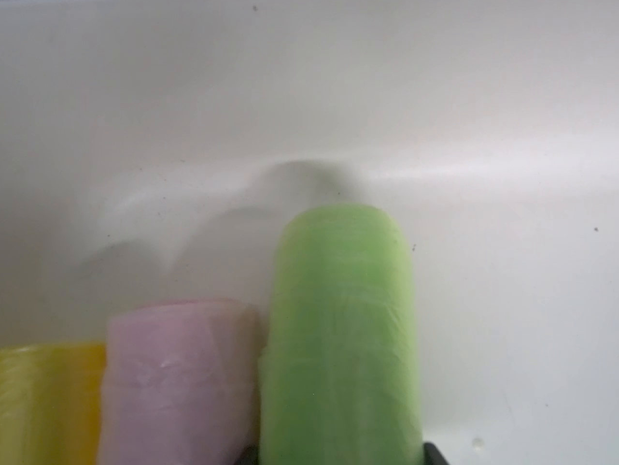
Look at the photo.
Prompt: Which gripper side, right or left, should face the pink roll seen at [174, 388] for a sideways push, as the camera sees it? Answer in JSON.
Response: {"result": "left"}

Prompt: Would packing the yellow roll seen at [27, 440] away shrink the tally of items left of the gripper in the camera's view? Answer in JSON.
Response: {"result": "yes"}

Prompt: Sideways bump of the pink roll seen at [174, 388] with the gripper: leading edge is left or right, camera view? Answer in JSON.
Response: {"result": "left"}

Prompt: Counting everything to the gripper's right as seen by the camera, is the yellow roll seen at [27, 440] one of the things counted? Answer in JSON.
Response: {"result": "no"}

